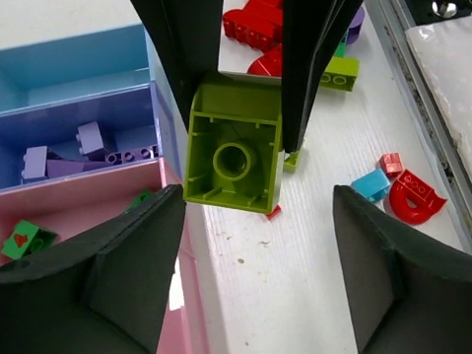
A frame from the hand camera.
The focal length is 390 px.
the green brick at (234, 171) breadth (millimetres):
32
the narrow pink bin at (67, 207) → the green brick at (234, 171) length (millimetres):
301
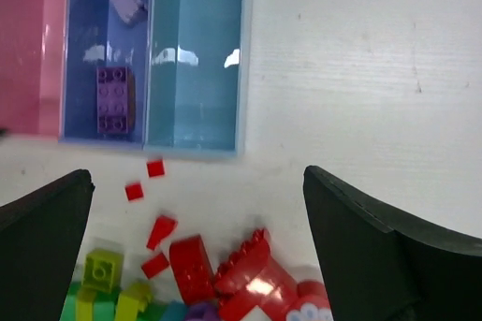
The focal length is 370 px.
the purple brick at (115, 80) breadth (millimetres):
35
